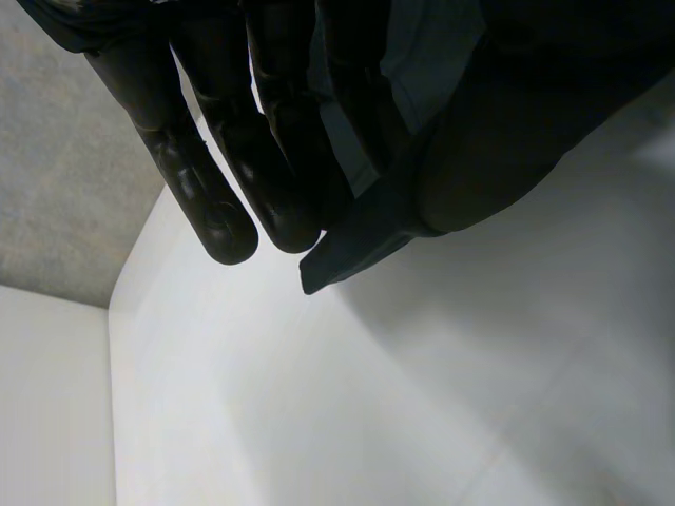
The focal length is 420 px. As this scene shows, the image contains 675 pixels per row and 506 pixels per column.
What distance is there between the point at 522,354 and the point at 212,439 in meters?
0.208

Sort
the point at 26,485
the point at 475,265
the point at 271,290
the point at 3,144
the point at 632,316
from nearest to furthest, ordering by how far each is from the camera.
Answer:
1. the point at 632,316
2. the point at 475,265
3. the point at 271,290
4. the point at 26,485
5. the point at 3,144

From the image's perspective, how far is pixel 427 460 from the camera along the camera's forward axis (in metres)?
0.144

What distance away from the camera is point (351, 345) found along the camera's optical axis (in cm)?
19.1

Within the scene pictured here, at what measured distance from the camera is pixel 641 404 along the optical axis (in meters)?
0.107

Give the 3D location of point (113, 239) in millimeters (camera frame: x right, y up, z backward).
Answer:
(-315, 23, -576)

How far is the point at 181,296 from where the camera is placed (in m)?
0.383

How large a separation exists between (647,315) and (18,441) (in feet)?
1.569

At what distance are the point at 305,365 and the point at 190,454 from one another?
13.1 cm

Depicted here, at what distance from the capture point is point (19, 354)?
45.3 centimetres

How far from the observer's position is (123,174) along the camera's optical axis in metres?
0.544

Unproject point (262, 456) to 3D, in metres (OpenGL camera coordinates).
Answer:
(-0.040, -0.106, -0.218)

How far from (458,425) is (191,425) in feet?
0.715

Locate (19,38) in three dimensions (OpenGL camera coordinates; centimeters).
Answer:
(-34.0, 23.3, -43.9)

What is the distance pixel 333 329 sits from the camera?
20.3cm

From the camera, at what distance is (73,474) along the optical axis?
1.206ft

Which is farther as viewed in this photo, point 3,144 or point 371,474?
point 3,144

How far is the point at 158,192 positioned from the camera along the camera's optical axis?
22.55 inches

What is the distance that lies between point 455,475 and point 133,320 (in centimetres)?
44.3

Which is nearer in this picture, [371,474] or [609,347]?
[609,347]

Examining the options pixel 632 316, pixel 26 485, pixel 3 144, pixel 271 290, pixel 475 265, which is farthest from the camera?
pixel 3 144

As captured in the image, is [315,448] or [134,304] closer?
[315,448]
